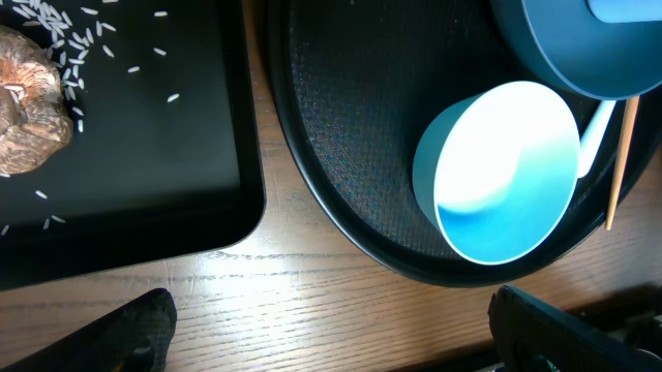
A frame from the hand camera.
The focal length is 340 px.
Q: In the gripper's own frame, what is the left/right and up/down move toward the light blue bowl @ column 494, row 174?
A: Right by 12.6 centimeters, down by 3.4 centimeters.
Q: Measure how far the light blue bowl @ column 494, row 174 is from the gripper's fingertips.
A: 21.2 centimeters.
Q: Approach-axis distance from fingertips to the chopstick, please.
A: 20.3 centimeters.
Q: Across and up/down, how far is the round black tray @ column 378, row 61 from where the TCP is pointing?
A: Right by 2.9 centimeters, up by 4.9 centimeters.
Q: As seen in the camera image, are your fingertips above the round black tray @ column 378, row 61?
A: No.
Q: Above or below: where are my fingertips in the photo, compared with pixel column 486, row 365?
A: Above.
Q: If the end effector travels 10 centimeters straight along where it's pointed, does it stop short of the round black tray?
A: Yes.
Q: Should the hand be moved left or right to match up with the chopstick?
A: Right.
